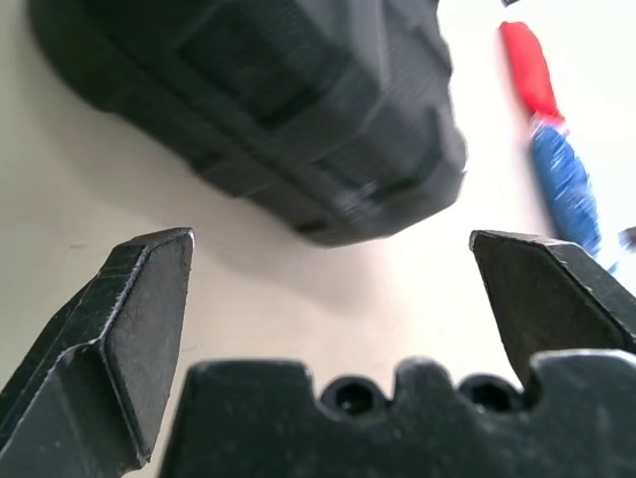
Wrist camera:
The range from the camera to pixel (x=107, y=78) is 112 millimeters.
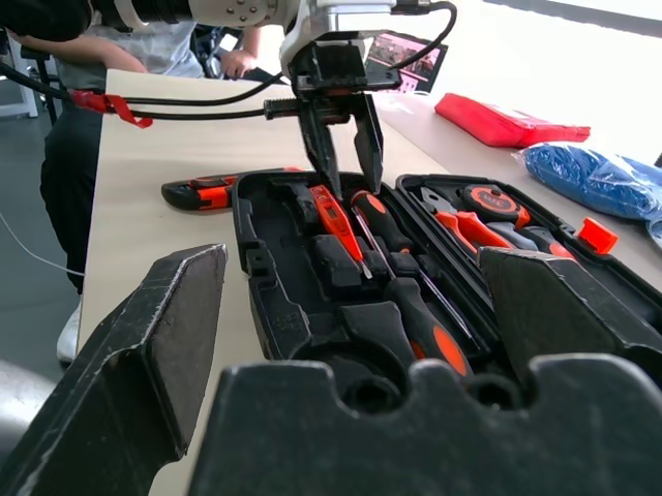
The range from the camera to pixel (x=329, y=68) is 282 millimeters.
